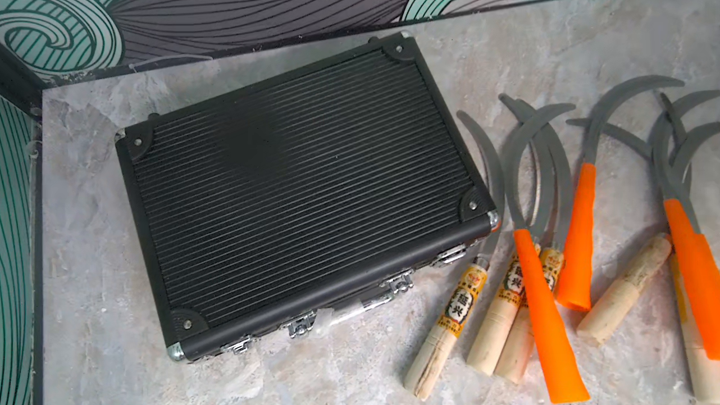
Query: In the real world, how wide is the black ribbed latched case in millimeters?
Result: 202 millimeters
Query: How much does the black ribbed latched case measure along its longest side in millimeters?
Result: 291 millimeters
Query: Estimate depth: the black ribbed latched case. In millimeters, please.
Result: 332 millimeters
